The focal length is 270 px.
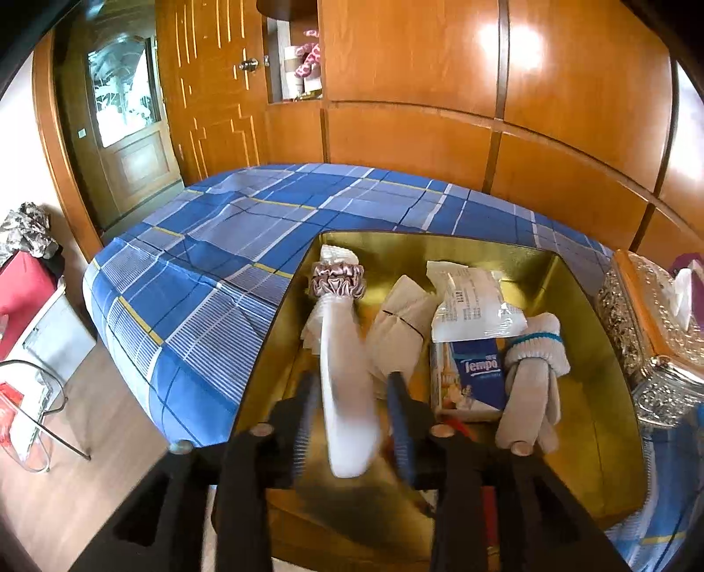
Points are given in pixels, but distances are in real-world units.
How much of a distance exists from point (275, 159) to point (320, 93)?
0.770ft

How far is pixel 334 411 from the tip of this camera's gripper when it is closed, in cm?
2.1

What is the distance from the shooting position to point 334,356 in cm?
16.0

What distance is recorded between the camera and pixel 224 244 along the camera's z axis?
356 mm

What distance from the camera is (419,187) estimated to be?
0.464 meters

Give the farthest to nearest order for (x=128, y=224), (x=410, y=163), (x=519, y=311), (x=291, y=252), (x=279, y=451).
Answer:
(x=128, y=224) > (x=410, y=163) > (x=291, y=252) > (x=519, y=311) > (x=279, y=451)

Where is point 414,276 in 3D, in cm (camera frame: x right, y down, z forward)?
(7.0, -3.3, 28.8)

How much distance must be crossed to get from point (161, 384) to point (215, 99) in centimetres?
144.2

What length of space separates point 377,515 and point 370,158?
630 millimetres

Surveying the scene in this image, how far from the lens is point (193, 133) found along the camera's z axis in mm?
1156

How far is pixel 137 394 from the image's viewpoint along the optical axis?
23.7cm

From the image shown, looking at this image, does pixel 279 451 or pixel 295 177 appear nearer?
pixel 279 451

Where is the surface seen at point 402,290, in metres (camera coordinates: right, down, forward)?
(0.044, -0.014, 0.224)

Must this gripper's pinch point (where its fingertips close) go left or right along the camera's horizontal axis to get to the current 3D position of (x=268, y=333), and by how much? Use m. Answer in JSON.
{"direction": "left", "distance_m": 0.055}

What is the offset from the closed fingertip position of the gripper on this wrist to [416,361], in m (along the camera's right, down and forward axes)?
(0.049, 0.005, 0.061)

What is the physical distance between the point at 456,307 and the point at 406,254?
103mm

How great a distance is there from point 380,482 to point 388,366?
0.271 ft

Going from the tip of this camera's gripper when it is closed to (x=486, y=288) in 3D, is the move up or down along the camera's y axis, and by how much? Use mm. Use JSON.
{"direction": "up", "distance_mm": 49}

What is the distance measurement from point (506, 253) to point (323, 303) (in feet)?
0.660

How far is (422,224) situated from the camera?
1.204 feet

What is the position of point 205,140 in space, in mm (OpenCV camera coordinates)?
(-827, -952, 1161)

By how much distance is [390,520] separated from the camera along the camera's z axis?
0.133 m

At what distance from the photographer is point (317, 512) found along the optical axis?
0.139m

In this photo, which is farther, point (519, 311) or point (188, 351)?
point (188, 351)

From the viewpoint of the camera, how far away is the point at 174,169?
100.49 inches

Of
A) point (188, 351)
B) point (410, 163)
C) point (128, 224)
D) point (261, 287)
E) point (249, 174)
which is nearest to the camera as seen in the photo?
point (188, 351)

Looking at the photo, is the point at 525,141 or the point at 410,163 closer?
the point at 525,141
